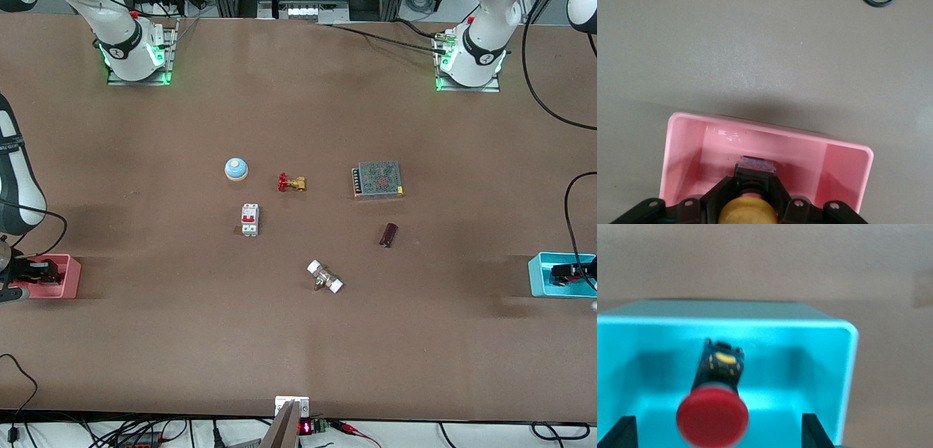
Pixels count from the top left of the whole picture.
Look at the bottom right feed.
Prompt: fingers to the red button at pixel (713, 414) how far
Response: 26 mm

